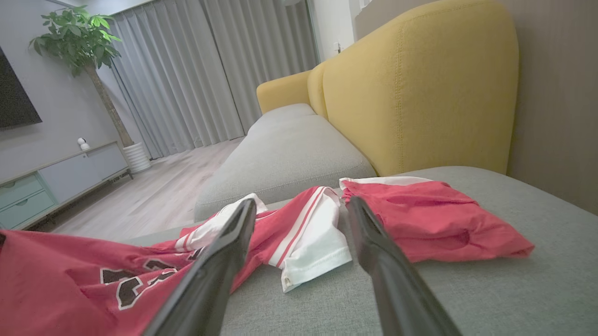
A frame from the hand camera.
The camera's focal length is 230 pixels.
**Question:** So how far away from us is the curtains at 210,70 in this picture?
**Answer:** 3.5 metres from the camera.

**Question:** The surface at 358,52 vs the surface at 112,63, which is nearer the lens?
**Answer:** The surface at 358,52, by the look of it.

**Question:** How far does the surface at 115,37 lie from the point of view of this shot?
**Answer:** It's about 2.9 metres away.

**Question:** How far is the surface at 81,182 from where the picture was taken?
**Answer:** It's roughly 2.2 metres from the lens.

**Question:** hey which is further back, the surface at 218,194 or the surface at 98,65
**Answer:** The farther one is the surface at 98,65.

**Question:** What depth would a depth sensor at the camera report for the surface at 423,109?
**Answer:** Roughly 0.5 metres from the viewpoint.

